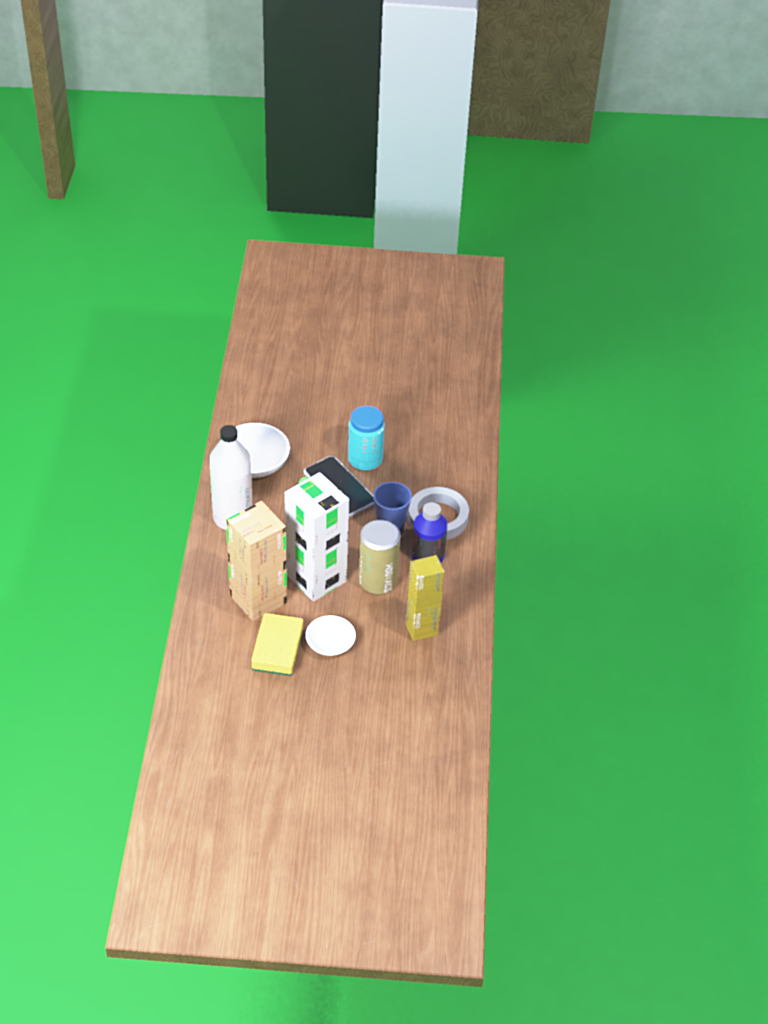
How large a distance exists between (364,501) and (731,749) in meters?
1.206

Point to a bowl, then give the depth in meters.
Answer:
(330,635), 2.729 meters

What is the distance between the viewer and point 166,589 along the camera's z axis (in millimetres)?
3902

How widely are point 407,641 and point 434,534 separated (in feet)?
0.625

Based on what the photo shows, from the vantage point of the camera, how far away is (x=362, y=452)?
295.8 centimetres

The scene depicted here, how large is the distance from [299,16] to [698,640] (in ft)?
6.510

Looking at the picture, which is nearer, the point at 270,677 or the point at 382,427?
the point at 270,677

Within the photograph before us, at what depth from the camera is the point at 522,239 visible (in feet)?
15.955

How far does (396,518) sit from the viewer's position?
2840mm

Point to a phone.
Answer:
(343, 483)

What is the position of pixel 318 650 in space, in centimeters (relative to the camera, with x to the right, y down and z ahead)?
(-10.7, 22.6, 268.5)

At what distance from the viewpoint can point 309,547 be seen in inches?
106.06

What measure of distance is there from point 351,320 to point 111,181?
196.9 centimetres

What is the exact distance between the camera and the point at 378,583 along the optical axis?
277.3 cm

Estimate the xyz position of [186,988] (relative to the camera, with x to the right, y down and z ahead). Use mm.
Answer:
(-386, 932, 3215)

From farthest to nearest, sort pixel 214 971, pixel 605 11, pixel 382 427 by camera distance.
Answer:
pixel 605 11 → pixel 214 971 → pixel 382 427

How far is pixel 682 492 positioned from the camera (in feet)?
13.711

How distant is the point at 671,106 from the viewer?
5.317 m

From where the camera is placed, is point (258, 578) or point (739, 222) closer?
point (258, 578)
